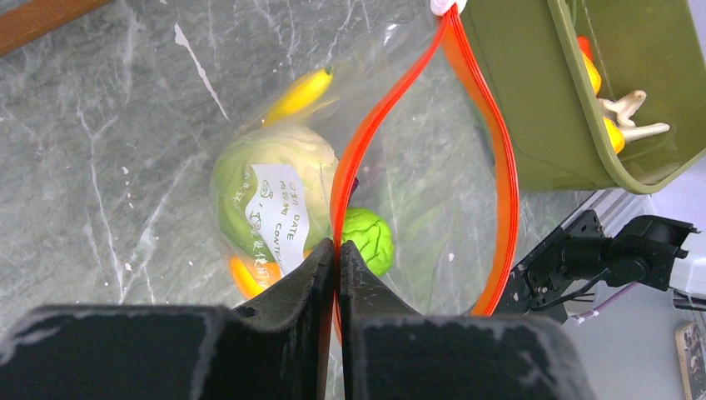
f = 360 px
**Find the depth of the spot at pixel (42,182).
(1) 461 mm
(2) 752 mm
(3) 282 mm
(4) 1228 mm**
3

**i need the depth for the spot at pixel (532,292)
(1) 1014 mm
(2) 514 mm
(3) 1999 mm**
2

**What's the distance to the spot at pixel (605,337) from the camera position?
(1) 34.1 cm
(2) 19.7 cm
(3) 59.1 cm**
3

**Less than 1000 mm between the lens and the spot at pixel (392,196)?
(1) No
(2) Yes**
2

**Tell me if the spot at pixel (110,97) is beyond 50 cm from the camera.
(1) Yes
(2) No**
2

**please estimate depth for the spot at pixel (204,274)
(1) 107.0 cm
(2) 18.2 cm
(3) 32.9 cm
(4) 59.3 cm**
3

